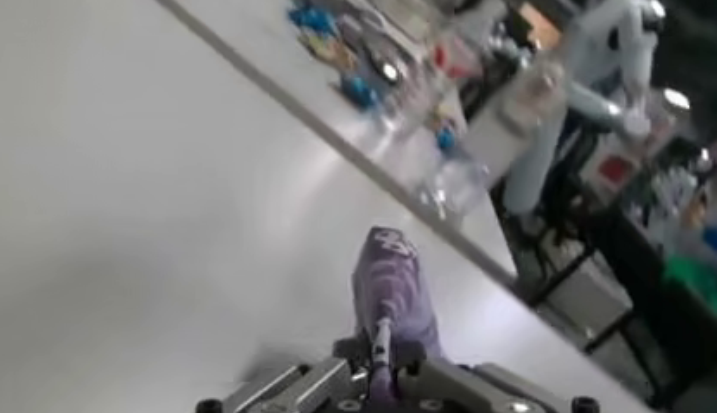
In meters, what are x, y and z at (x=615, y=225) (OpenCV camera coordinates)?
(1.365, 0.101, 3.053)

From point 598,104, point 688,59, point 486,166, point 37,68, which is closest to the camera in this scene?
point 37,68

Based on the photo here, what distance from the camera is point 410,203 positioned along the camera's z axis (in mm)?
659

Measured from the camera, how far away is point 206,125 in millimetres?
435

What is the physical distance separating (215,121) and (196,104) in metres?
0.02

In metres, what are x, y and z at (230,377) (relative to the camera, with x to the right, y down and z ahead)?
(-0.059, 0.079, 0.260)

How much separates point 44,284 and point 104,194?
0.08 meters

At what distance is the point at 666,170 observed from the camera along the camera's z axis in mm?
5938

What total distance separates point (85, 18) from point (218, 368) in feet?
1.02

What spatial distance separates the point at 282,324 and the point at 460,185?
1.361 feet

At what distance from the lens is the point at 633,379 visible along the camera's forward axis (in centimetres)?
365.0

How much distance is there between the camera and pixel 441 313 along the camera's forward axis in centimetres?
46.5

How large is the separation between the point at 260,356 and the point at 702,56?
25.652 ft

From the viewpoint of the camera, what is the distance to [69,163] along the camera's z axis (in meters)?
0.29

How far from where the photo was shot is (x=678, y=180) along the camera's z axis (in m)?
5.85

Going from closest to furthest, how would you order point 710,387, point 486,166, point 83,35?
point 83,35 < point 486,166 < point 710,387

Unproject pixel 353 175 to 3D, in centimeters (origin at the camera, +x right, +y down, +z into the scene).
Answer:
(-0.6, -3.1, 57.4)

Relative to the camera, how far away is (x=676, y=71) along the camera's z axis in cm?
669.6

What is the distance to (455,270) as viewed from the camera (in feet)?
1.85

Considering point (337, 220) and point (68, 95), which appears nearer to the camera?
point (68, 95)

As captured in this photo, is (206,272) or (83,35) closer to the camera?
(206,272)

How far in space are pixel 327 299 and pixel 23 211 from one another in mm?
182

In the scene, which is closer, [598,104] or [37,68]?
[37,68]
